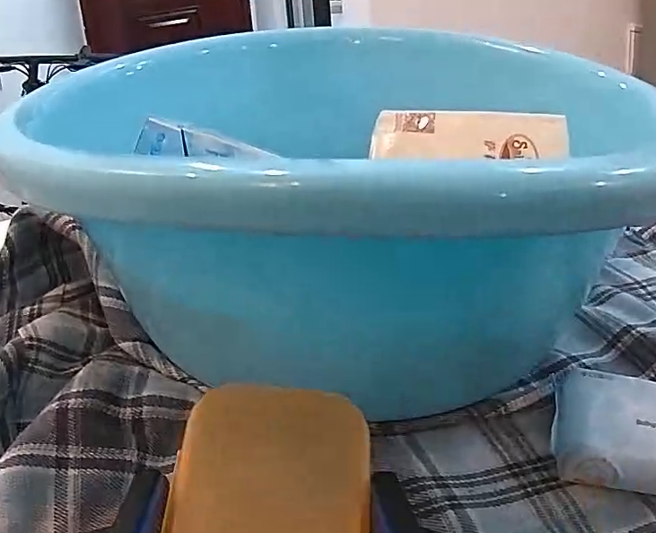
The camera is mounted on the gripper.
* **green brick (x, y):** not in view
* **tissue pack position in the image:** 469,134
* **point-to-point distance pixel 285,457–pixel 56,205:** 8.0 cm
